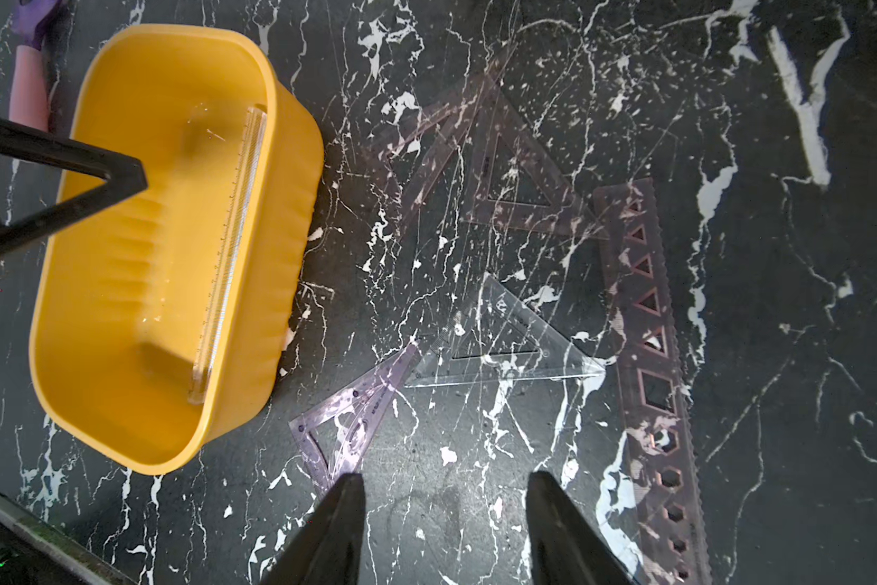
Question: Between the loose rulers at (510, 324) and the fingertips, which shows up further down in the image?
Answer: The fingertips are further down in the image.

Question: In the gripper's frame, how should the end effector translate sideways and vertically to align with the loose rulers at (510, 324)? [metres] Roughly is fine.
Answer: Aligning the claw with the loose rulers at (510, 324) in the end effector's frame takes 0.04 m right and 0.03 m down.

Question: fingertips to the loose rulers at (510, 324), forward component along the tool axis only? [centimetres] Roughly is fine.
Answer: Estimated 13 cm.

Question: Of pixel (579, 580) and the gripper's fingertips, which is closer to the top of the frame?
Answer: The gripper's fingertips are closer to the top edge than pixel (579, 580).

